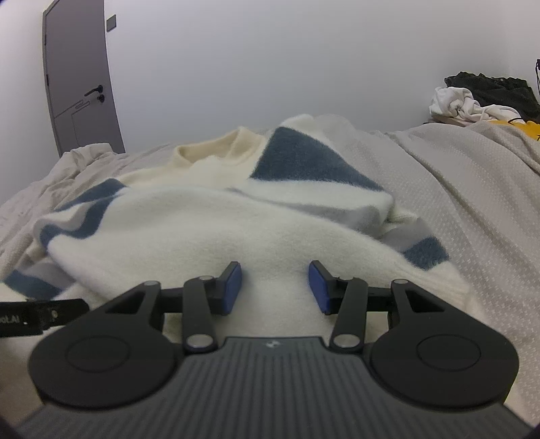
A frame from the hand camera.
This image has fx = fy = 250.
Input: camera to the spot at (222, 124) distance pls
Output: 106.4 cm
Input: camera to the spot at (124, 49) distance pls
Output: 100.3 cm
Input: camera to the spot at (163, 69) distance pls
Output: 100.9 cm
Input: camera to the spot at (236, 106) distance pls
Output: 101.0 cm
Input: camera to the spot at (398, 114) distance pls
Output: 84.2 cm
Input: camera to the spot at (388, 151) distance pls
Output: 35.7 cm
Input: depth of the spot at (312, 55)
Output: 82.9 cm
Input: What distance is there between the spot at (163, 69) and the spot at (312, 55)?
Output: 72.3 cm
